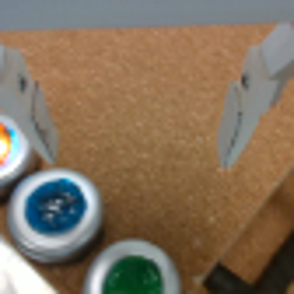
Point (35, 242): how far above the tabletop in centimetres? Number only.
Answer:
3.5
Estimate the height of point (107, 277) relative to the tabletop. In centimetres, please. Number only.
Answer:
3.9
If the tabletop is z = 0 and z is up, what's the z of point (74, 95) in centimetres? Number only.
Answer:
0.0
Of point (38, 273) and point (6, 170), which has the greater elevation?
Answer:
point (6, 170)
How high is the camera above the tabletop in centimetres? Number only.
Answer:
30.3
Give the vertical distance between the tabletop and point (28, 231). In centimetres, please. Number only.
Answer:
3.7
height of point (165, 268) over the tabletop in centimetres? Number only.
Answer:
3.4
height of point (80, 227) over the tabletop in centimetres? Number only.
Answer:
3.8
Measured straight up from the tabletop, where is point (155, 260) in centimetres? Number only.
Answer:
3.3
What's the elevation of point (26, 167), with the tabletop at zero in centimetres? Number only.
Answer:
3.0
